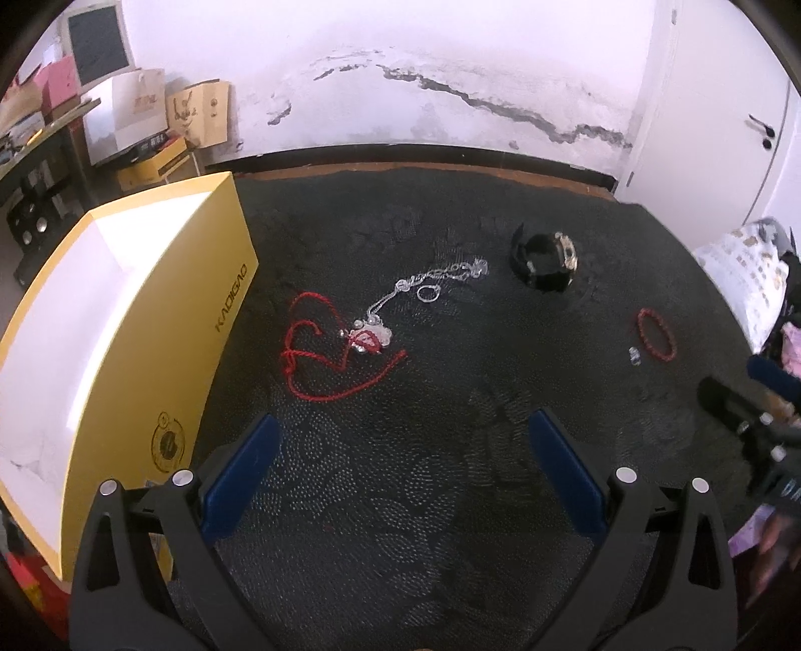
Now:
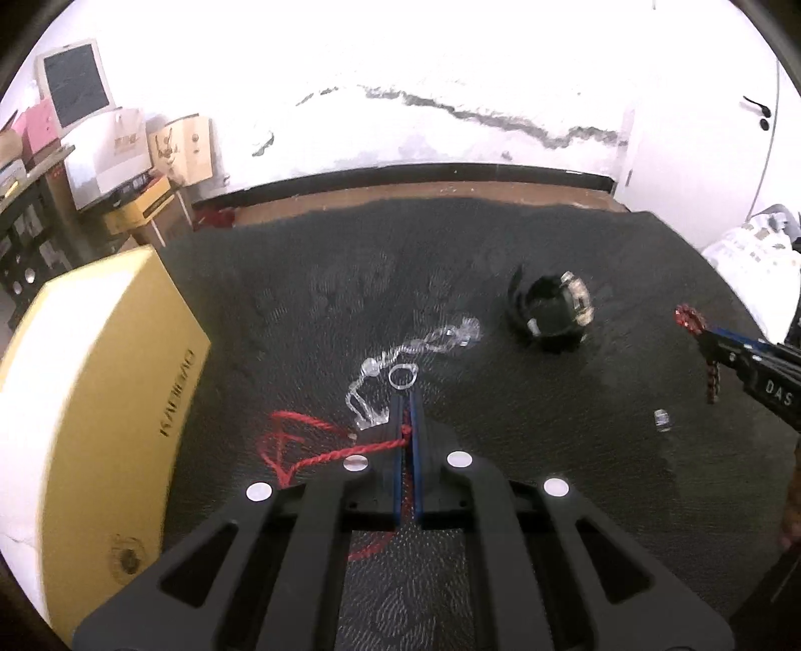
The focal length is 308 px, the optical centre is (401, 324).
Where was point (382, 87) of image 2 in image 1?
[401, 69]
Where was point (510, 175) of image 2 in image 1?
[516, 163]
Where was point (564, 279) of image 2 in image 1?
[557, 236]
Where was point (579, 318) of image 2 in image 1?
[567, 263]
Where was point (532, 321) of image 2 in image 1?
[530, 262]
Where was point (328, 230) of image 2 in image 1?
[360, 186]
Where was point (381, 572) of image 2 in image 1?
[410, 443]
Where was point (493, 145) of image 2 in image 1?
[502, 134]
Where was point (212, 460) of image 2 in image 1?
[260, 355]
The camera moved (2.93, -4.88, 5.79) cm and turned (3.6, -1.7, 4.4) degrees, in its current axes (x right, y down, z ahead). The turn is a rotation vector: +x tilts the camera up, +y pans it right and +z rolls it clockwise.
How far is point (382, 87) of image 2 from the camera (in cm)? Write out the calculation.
In image 1: (401, 69)
Lens distortion: too large to triangulate
Depth ≈ 108.5 cm
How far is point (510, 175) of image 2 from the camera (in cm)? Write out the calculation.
In image 1: (516, 163)
Lens distortion: too large to triangulate
Depth ≈ 144.7 cm
